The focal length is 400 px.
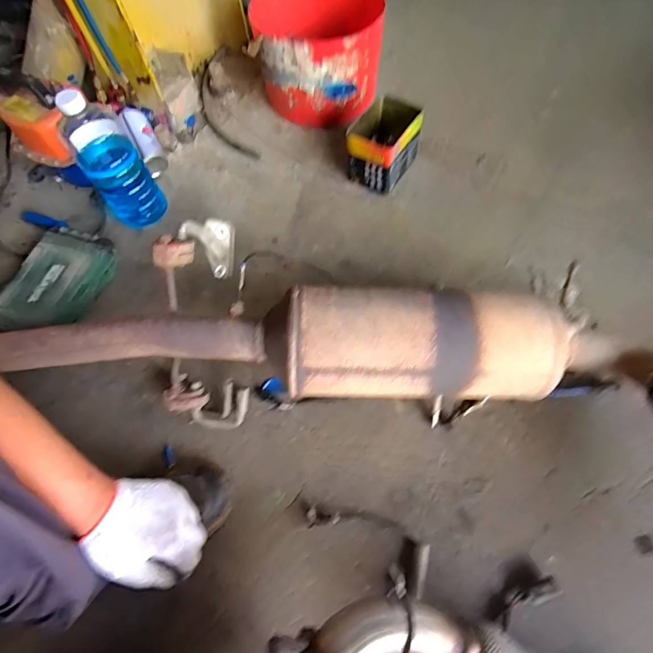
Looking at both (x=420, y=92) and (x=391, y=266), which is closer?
(x=391, y=266)

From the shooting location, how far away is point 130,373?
67.0 centimetres

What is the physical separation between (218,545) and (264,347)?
277 millimetres

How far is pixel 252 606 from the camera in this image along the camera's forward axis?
20.55 inches

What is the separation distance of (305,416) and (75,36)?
78.1 cm

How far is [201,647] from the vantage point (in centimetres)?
51.0

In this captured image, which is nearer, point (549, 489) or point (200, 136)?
point (549, 489)

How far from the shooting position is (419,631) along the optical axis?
39.3 cm

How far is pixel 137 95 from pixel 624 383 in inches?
39.03

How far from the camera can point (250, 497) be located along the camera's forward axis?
22.75 inches

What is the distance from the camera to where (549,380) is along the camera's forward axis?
1.682 ft

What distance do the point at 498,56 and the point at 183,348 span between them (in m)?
1.10

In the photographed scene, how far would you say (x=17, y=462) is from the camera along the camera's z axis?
37.4cm

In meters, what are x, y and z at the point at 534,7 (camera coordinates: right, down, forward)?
(0.519, -0.795, 1.006)

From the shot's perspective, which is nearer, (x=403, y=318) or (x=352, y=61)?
(x=403, y=318)

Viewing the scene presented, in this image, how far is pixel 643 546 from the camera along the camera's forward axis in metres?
0.52

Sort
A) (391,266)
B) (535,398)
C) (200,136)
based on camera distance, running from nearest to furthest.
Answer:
1. (535,398)
2. (391,266)
3. (200,136)

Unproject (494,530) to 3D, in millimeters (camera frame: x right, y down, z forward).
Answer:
(224, 272, 539)

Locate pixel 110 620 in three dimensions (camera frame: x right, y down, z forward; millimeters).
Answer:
(-280, 381, 523)

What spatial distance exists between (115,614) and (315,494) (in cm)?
29.7

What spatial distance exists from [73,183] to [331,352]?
2.226 feet

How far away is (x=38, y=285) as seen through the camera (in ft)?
2.25

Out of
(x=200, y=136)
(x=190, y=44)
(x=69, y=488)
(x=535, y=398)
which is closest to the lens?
(x=69, y=488)
